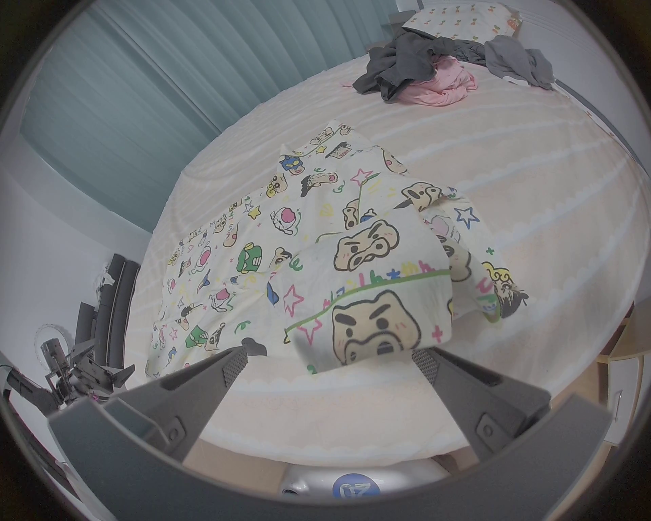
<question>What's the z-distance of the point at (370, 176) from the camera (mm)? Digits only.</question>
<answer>191</answer>
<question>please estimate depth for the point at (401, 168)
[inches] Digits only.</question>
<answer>7.4</answer>
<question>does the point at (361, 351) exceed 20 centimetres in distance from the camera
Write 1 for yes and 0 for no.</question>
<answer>0</answer>
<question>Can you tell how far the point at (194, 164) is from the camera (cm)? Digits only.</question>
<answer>85.3</answer>
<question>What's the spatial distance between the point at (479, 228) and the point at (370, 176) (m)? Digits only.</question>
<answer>0.131</answer>
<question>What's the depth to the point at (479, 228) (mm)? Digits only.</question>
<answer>137</answer>
